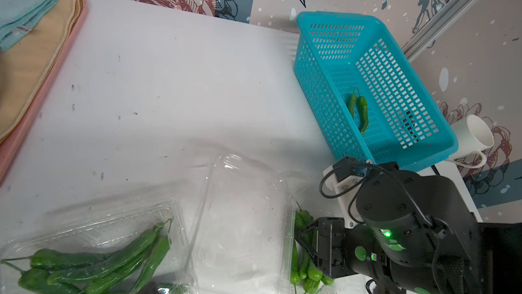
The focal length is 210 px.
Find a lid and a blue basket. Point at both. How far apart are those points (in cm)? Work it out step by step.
Lid: pixel (237, 251), depth: about 32.9 cm
Blue basket: pixel (349, 54), depth: about 56.5 cm
Offset across the image: about 48.6 cm
Depth offset = 56.5 - 32.9 = 23.6 cm
Total distance = sqrt(offset across the image^2 + depth offset^2) = sqrt(48.6^2 + 23.6^2) = 54.0 cm
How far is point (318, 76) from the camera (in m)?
0.41
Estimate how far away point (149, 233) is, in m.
0.28
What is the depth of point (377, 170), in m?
0.22
